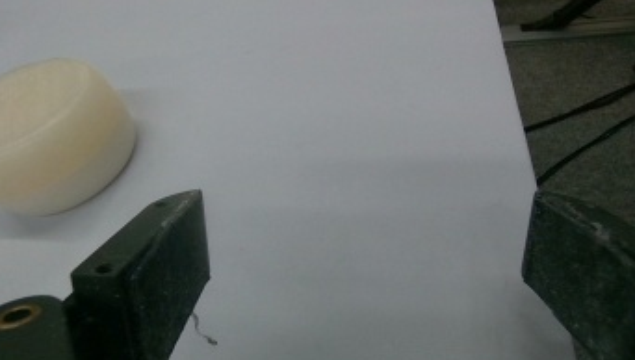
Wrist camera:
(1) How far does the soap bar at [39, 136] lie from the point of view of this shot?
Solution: Relative to the camera, the soap bar at [39, 136] sits at a depth of 14.5cm.
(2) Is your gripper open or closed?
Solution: My gripper is open.
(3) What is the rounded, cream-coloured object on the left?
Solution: It looks like a bar of soap.
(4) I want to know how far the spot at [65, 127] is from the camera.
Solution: Measured from the camera, the spot at [65, 127] is 14.9cm away.
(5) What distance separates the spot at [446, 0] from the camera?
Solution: The distance between the camera and the spot at [446, 0] comes out to 19.6cm.
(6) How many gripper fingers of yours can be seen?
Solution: Two fingers.
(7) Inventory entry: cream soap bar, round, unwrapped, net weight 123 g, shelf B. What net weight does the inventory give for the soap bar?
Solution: 123 g
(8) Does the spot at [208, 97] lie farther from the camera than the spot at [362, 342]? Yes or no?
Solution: Yes
